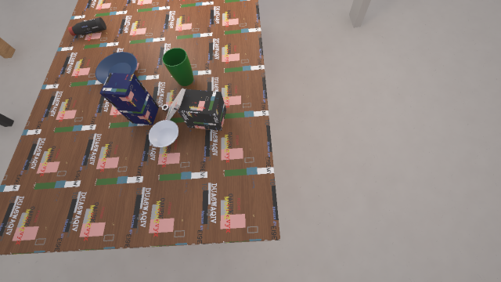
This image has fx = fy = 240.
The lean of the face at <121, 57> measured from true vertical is 58°.
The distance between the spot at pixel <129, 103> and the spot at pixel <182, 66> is 18.0 cm.
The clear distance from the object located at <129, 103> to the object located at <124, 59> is 10.0 cm.
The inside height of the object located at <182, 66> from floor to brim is 9.9 cm.
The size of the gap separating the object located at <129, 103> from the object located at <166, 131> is 2.0 cm.
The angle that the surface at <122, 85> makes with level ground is 0°.
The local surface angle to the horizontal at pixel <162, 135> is 1°.
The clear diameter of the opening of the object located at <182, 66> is 6.9 cm.
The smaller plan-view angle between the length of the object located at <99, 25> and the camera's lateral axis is 16°.
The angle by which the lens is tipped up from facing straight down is 26°.
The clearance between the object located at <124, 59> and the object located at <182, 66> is 14.0 cm.
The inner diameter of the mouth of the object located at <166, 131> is 8.3 cm.
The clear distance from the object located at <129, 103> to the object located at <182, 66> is 8.9 cm.
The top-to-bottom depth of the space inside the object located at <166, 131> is 1.7 cm.
